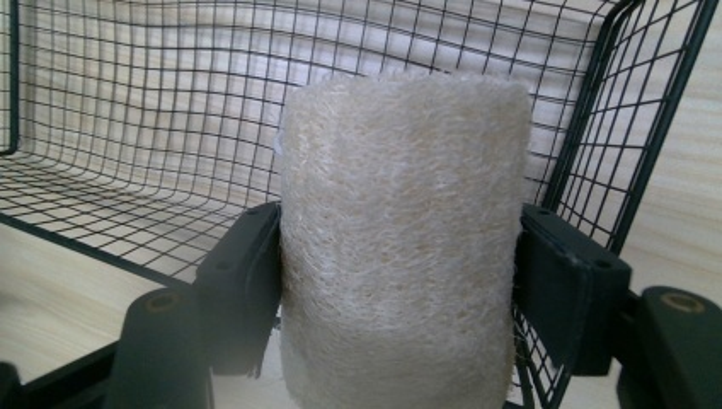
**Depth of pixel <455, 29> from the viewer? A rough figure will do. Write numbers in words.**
one hundred seventy-nine millimetres

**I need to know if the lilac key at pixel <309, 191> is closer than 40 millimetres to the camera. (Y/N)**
can't see any lilac key

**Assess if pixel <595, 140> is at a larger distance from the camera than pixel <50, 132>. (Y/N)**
N

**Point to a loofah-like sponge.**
<401, 247>

